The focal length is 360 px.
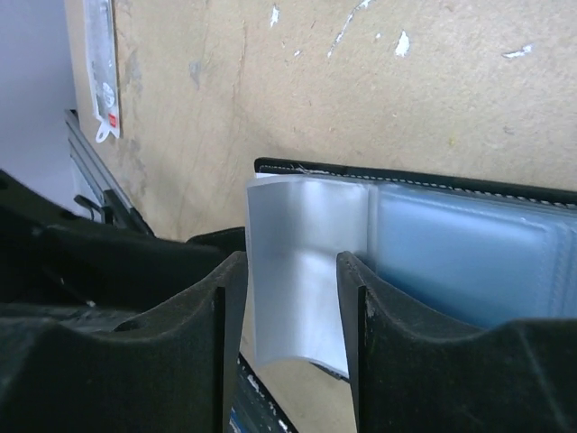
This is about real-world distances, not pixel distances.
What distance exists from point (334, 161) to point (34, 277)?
15.4 centimetres

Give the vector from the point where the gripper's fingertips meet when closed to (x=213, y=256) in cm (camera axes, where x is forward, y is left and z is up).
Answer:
(2.3, 3.9, -0.1)

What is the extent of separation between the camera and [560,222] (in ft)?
0.292

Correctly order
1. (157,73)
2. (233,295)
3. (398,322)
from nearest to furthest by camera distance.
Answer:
(398,322) → (233,295) → (157,73)

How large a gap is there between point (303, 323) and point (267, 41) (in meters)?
0.138

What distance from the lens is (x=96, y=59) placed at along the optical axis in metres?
0.356

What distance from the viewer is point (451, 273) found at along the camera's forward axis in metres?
0.110

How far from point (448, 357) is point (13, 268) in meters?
0.191

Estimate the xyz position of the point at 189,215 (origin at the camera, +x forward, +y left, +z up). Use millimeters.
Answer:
(285, 84, 5)

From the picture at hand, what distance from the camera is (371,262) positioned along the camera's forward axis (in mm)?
135

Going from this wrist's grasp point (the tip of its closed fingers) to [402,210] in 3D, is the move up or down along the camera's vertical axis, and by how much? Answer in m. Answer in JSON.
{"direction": "up", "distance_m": 0.019}

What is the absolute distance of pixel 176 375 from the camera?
0.203ft

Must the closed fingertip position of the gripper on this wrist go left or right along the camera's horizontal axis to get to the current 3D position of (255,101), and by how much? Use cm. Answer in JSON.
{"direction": "left", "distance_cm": 1.9}

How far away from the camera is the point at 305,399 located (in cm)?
21.6

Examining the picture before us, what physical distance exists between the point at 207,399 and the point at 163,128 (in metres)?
0.249

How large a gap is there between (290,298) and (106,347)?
13.0 cm

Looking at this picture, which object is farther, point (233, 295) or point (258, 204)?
point (258, 204)

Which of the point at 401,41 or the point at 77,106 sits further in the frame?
the point at 77,106

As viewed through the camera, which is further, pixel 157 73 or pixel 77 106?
pixel 77 106

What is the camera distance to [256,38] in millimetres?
174

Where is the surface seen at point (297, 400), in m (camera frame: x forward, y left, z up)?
(0.224, -0.002, -0.114)

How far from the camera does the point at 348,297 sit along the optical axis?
12.0 centimetres

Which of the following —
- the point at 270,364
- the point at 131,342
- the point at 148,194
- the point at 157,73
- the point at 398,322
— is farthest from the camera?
the point at 148,194

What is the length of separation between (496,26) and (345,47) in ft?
0.180

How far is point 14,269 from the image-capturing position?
16.3 cm

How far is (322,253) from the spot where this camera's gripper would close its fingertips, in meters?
0.015

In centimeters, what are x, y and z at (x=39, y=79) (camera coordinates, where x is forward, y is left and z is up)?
(48.5, 35.4, 19.6)
